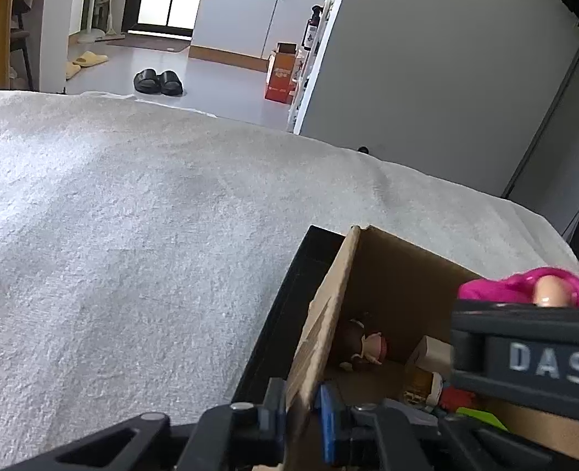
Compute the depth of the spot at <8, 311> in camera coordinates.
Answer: 22.6 centimeters
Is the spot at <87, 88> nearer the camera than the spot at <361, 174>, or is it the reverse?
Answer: the spot at <361, 174>
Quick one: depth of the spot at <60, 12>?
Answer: 125.2 centimeters
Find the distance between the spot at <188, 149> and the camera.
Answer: 47.4 centimeters
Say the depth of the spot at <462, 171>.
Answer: 148.6 centimeters
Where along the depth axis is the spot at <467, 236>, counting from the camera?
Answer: 47.2 centimeters
